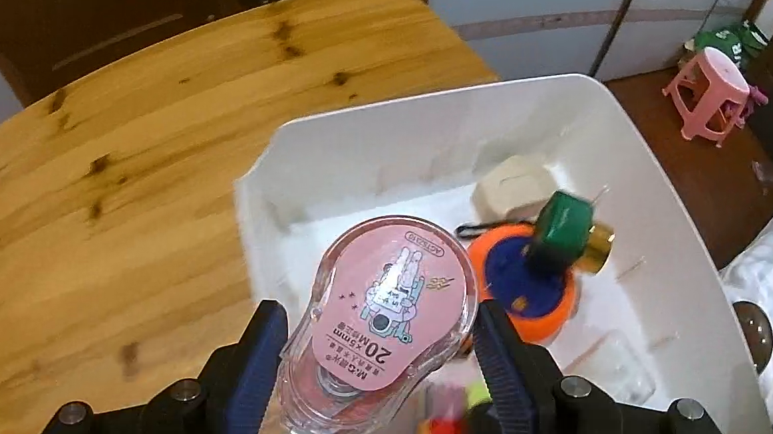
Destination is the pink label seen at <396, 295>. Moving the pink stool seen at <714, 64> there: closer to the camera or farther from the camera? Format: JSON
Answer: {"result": "closer"}
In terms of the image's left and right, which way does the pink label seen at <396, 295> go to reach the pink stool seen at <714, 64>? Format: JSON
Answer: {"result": "right"}
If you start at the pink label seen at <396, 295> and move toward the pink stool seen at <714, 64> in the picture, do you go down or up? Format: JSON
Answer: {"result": "up"}
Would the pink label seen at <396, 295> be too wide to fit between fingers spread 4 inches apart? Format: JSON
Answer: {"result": false}
